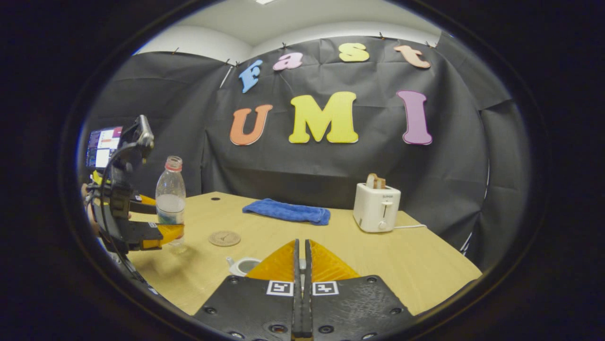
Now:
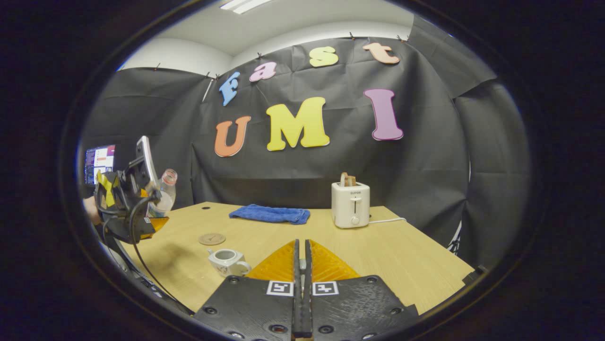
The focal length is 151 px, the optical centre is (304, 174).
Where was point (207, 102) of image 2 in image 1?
[225, 88]
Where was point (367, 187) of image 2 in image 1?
[397, 192]
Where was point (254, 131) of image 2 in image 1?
[275, 121]
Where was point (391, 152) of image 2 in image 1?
[418, 157]
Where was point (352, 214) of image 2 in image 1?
[381, 218]
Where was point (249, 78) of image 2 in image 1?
[273, 67]
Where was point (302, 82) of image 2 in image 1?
[331, 75]
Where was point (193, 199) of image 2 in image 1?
[201, 188]
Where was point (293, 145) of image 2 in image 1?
[318, 139]
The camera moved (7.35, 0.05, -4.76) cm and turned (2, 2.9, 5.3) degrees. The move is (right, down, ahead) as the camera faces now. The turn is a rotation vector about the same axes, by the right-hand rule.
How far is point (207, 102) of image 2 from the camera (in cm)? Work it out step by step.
Match in image 1: (225, 88)
Lens distortion: too large to triangulate
Estimated depth ≈ 104.8 cm
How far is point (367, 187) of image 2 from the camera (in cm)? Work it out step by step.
Match in image 1: (397, 192)
Lens distortion: too large to triangulate
Estimated depth ≈ 47.4 cm
